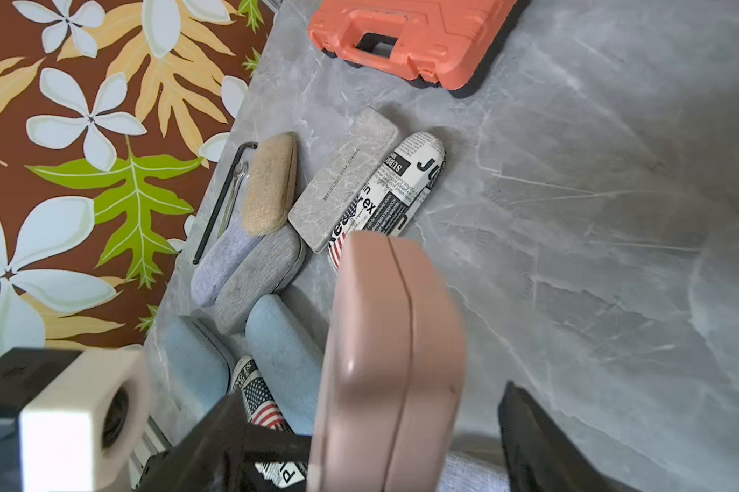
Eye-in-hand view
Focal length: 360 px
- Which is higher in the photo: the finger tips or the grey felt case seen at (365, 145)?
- The grey felt case seen at (365, 145)
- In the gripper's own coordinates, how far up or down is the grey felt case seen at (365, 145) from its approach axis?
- Down by 0.03 meters
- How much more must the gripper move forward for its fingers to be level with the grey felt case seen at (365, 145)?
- Around 0.33 meters
